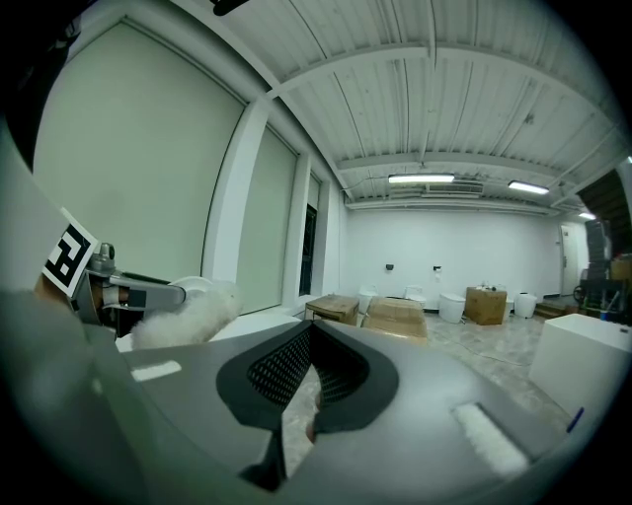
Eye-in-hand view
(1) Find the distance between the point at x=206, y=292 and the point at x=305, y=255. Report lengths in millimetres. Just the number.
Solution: 2320
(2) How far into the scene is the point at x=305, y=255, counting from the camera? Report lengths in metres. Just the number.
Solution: 2.485
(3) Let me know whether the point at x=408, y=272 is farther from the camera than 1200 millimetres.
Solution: Yep.
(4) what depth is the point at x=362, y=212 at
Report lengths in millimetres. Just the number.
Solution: 3560
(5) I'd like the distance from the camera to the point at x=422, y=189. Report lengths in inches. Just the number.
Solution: 103.4
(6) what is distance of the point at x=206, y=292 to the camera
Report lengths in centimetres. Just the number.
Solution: 16.5
